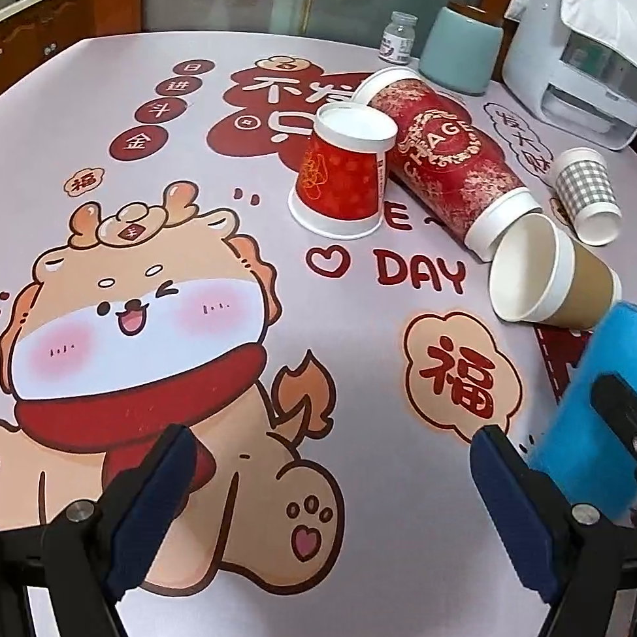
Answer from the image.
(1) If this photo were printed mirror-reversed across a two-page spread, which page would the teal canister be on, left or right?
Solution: left
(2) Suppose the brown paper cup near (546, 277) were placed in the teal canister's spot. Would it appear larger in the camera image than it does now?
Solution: no
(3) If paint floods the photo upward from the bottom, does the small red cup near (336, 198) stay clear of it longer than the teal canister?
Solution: no
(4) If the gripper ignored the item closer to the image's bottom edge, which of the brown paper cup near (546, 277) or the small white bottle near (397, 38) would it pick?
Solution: the small white bottle
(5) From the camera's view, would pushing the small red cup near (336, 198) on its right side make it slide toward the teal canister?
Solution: no
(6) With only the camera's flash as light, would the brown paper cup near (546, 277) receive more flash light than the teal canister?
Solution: yes
